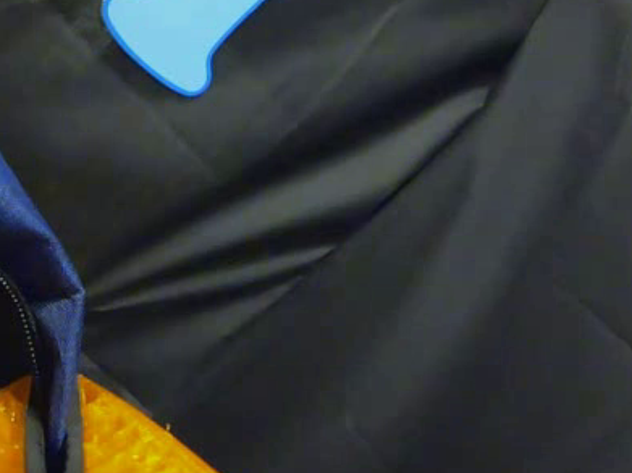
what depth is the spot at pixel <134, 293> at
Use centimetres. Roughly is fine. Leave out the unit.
73
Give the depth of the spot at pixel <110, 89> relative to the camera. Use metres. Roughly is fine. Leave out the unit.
0.52
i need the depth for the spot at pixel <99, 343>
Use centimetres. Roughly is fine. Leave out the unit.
78
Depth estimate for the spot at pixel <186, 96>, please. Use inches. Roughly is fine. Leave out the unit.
22
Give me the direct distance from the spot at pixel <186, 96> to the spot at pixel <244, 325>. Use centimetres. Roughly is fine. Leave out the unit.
48
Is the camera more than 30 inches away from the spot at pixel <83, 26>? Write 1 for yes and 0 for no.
0
